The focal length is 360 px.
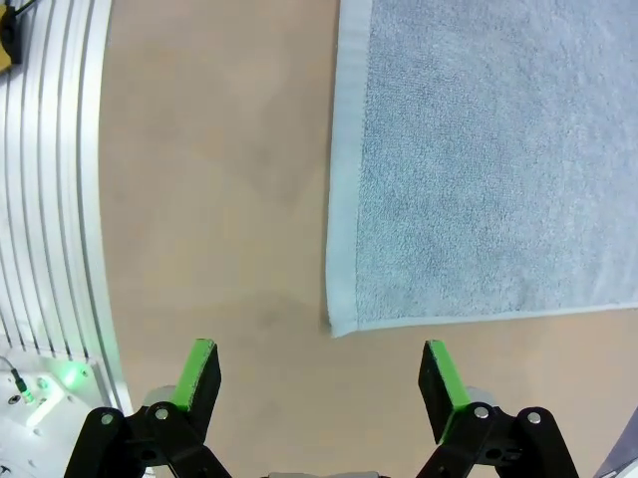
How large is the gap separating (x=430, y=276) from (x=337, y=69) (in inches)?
5.50

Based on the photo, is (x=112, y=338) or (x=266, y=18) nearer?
(x=266, y=18)

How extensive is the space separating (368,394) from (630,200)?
27.5 cm

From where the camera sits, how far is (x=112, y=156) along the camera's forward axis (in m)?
0.190

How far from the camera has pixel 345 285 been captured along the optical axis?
22.3 cm

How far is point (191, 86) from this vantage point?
0.604 feet

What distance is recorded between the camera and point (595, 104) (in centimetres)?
20.0

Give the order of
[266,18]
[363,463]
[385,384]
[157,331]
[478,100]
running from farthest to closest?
[363,463] → [385,384] → [157,331] → [478,100] → [266,18]

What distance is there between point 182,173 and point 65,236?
25.2 centimetres

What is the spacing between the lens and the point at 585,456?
322mm

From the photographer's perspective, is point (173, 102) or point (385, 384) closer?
point (173, 102)

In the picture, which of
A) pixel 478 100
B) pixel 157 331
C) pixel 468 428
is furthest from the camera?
pixel 157 331

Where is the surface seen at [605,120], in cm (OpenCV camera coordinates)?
(22.1, -9.8, 20.4)

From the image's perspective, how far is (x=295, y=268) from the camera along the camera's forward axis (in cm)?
21.8

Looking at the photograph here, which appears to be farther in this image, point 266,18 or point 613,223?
point 613,223

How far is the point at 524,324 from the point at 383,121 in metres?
0.186

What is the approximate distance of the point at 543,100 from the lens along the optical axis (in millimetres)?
198

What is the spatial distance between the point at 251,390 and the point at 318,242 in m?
0.119

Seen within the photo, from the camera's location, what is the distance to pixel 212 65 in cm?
18.1

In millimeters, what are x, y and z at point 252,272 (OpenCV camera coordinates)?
(-41, 16, 217)

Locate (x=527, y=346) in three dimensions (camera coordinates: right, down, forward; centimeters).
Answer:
(16.8, 8.0, 25.1)

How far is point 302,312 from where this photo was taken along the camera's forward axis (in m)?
0.227

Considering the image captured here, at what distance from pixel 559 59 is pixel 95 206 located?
441 millimetres
